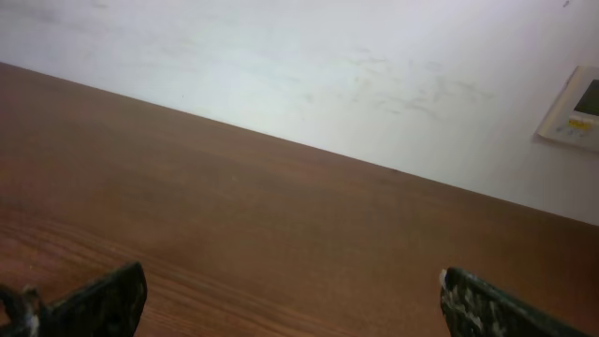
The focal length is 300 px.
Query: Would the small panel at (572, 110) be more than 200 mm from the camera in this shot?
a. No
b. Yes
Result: b
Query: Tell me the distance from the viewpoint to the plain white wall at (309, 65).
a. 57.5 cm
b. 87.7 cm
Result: a
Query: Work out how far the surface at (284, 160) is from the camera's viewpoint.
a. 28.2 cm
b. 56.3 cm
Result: b
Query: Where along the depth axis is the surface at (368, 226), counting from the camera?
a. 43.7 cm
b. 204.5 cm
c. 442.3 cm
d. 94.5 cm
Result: a
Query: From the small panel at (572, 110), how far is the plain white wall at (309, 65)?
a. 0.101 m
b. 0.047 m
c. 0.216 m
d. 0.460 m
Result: d
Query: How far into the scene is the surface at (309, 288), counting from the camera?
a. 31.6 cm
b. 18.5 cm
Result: a
